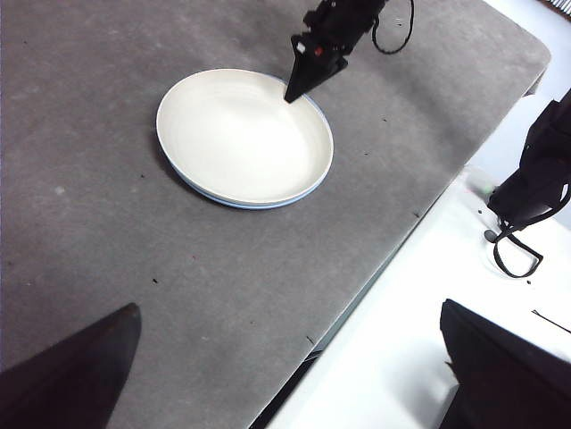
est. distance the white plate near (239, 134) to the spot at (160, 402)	304 mm.
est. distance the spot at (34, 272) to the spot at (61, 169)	113 mm.
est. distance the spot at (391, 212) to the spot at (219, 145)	226 mm.
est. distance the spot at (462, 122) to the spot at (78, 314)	581 mm.
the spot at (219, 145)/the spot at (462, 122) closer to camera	The spot at (219, 145).
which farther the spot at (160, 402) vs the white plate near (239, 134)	The white plate near (239, 134).
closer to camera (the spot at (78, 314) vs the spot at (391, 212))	The spot at (78, 314).
